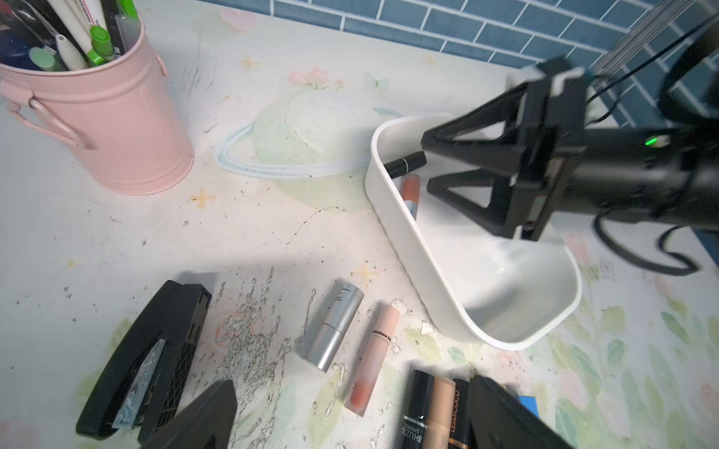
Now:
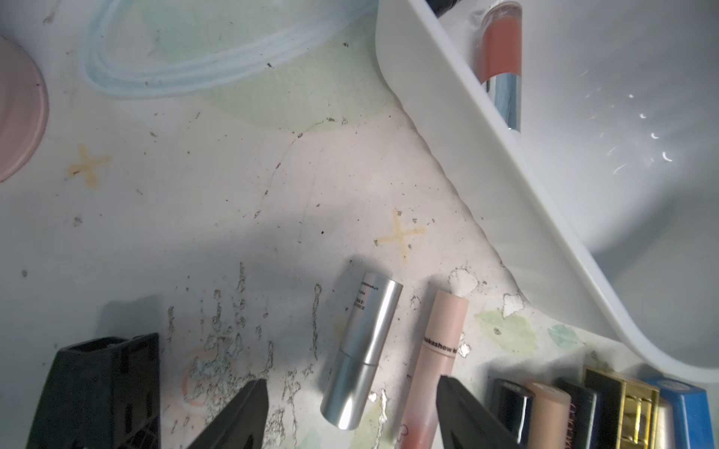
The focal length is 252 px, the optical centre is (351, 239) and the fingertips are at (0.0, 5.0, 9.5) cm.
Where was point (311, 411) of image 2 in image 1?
[294, 367]
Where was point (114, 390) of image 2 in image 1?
[194, 309]
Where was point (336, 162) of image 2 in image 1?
[336, 228]
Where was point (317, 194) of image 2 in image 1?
[323, 241]
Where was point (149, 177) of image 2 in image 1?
[233, 211]
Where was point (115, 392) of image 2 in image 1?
[194, 310]
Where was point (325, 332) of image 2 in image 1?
[313, 318]
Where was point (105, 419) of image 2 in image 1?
[184, 323]
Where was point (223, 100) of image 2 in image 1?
[283, 185]
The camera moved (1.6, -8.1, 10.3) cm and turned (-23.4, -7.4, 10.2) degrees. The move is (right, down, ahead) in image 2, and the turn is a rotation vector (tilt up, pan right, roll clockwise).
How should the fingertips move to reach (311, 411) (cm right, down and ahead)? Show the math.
Same point in image 1: (294, 367)
Lens distortion: small
With the camera's turn undone = (294, 367) rotated by (23.4, 7.4, -10.2) degrees = (344, 258)
Parallax in y = 258 - 411 = -153 px
Pixels from centre = 258 - 239 = 19 px
Depth = (focal length · move down - pixels from centre · move ahead) / parallax = (252 · (-8.1) - 19 · 10.3) / (-153) = (-2041.2 - 195.7) / (-153) = -2236.9 / (-153) = 14.6 cm
Right of the camera ≈ -2.3 cm
Down from the camera ≈ 9.3 cm
From the fingertips = (right, down, depth) - fingertips = (-2.3, 9.3, 14.6) - (0.0, 5.0, 9.5) = (-2.3, 4.3, 5.1) cm
Is that point where the fingertips would close? no
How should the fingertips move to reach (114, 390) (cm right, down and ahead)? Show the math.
Same point in image 1: (194, 309)
Lens distortion: small
With the camera's turn undone = (194, 309) rotated by (23.4, 7.4, -10.2) degrees = (246, 225)
Parallax in y = 225 - 390 = -165 px
Pixels from centre = 225 - 239 = -14 px
Depth = (focal length · move down - pixels from centre · move ahead) / parallax = (252 · (-8.1) - (-14) · 10.3) / (-165) = (-2041.2 - (-144.2)) / (-165) = -1897 / (-165) = 11.5 cm
Right of the camera ≈ -10.9 cm
Down from the camera ≈ 6.4 cm
From the fingertips = (right, down, depth) - fingertips = (-10.9, 6.4, 11.5) - (0.0, 5.0, 9.5) = (-10.9, 1.4, 2.0) cm
Is that point where the fingertips would close? no
